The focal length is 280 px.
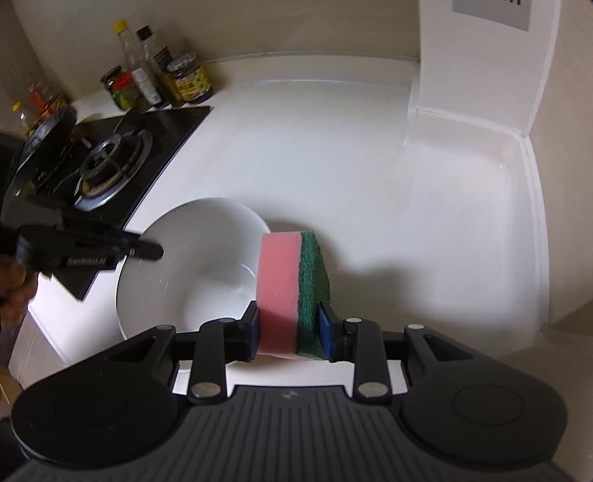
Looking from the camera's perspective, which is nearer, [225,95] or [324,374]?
[324,374]

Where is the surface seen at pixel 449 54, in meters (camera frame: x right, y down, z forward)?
(0.143, -0.176, 0.198)

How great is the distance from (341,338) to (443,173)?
0.280m

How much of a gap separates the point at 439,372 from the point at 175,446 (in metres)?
0.062

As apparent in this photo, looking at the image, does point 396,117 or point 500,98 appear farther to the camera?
point 396,117

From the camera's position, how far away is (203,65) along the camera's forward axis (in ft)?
1.615

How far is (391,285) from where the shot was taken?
25.5 centimetres

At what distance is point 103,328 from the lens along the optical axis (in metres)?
0.288

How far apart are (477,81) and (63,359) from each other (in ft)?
1.982

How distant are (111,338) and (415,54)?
1.870 ft

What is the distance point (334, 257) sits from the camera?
27.9 centimetres

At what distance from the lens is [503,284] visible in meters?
0.226

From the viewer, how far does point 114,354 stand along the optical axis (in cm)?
6.5

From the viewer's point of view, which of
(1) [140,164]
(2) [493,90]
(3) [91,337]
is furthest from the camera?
(1) [140,164]

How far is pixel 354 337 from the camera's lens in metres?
0.094

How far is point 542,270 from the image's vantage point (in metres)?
0.170

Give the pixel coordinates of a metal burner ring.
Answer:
(106, 161)

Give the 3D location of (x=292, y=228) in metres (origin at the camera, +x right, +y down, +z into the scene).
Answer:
(-0.004, -0.013, 0.305)
